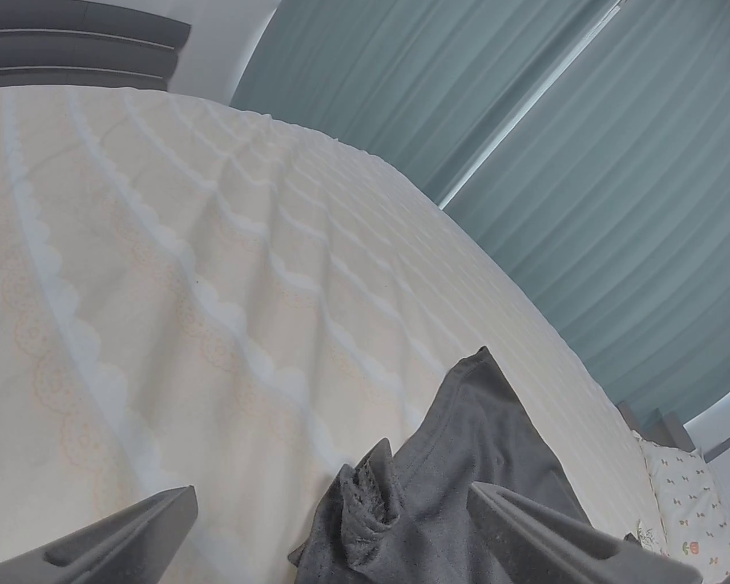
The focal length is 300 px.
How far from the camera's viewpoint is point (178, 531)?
0.202 feet

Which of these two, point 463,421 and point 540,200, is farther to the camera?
point 540,200

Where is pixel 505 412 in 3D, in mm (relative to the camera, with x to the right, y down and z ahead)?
(143, 114, 267)

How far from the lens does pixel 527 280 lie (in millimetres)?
1377

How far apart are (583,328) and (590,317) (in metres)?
0.07

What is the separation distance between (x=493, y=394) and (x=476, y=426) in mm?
69

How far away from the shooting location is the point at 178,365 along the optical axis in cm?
11.8

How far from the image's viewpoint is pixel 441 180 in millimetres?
1435

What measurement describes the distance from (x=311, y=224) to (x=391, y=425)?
22.1 cm

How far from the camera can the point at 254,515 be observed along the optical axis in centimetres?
9.0

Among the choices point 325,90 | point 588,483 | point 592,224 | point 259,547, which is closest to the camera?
point 259,547

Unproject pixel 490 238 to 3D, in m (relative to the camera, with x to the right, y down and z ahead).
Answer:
(0.605, -0.267, 1.406)

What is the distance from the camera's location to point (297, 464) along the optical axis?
0.12m

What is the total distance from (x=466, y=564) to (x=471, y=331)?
0.30 meters

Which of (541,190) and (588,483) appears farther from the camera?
(541,190)

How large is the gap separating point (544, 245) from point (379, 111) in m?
1.04

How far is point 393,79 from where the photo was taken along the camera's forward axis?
1.38 m

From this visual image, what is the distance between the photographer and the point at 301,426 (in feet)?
0.44

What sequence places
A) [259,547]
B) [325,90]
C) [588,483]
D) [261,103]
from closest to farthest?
[259,547] < [588,483] < [325,90] < [261,103]

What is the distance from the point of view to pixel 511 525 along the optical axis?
0.197 ft

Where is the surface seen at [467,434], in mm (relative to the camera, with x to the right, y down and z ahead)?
(81, 106, 205)

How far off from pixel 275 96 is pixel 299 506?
214.7 cm
